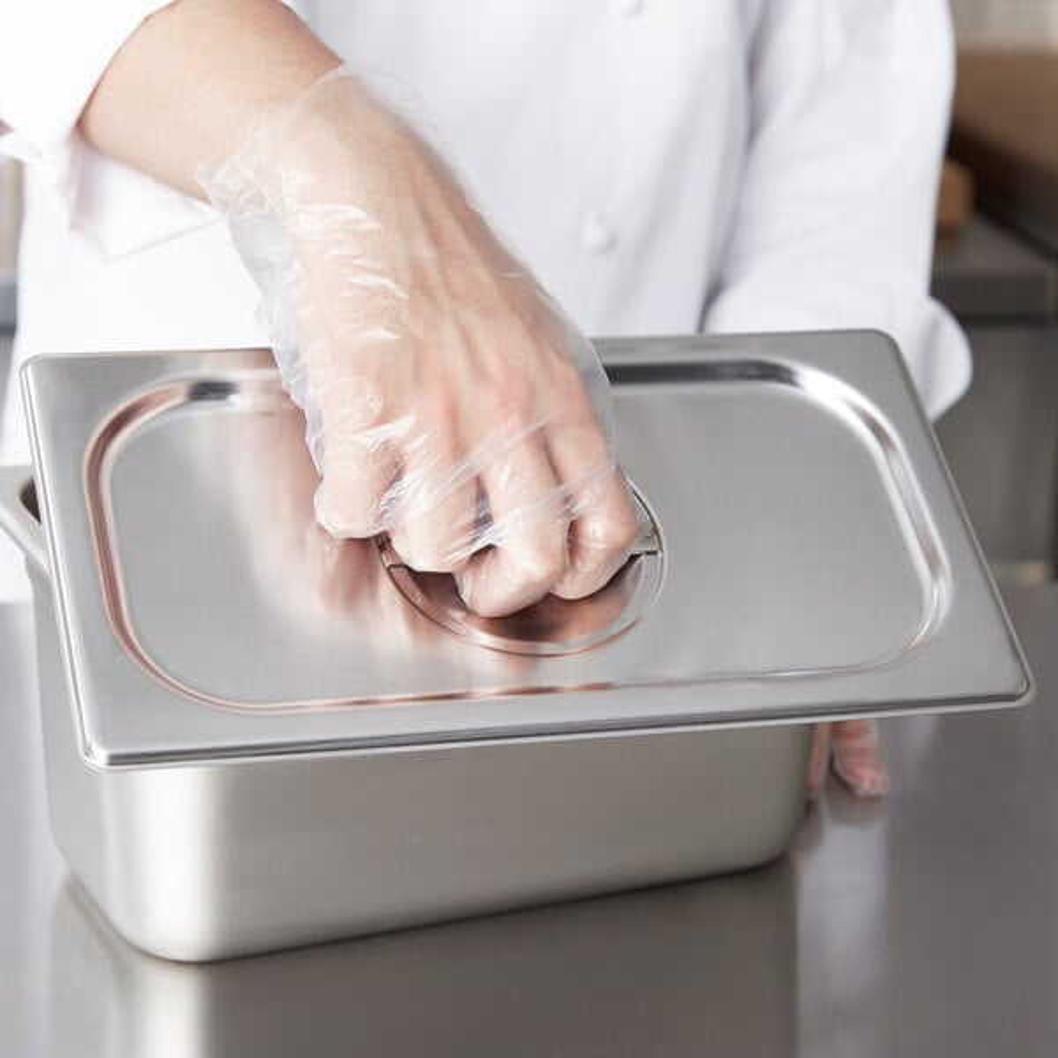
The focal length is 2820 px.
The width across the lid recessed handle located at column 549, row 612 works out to 67 mm.
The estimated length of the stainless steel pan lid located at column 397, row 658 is 261 mm.
